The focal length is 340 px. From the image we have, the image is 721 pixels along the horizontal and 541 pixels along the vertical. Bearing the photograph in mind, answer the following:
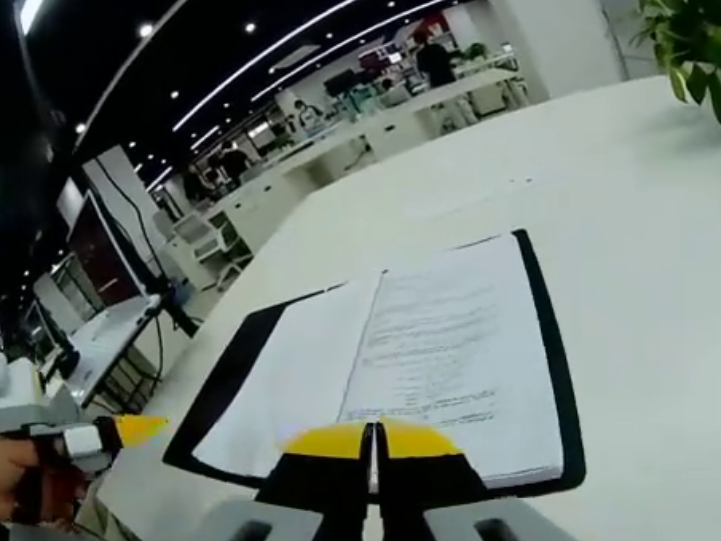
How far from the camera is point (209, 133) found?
217.28 inches

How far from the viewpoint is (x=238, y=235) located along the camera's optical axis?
3.20 m

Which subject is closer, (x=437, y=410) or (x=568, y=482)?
(x=568, y=482)

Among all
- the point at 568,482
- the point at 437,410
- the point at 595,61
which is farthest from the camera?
the point at 595,61

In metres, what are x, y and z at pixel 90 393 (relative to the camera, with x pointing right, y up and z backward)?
(-0.450, -0.199, -0.397)

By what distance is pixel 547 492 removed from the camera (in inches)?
5.97

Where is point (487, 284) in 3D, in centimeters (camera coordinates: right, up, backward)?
(13.2, -1.5, -33.4)

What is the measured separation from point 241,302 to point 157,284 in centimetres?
20.6

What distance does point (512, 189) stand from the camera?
0.50 meters

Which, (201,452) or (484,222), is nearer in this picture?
(201,452)

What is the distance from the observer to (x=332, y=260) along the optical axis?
0.61 m

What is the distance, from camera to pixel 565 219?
364 mm

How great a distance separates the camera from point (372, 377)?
12.15 inches

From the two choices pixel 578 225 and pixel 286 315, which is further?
pixel 286 315

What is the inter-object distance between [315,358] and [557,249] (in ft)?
1.00

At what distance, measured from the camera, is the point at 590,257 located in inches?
11.48

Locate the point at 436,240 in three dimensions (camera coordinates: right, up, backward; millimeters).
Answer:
(111, 45, -486)

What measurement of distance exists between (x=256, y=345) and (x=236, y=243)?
3.00 metres

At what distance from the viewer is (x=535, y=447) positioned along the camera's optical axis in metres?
0.17

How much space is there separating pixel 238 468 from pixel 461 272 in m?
0.33

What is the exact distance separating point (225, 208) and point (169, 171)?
11.187 ft

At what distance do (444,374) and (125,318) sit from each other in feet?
2.01

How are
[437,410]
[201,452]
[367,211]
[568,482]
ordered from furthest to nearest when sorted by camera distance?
[367,211] > [201,452] > [437,410] > [568,482]
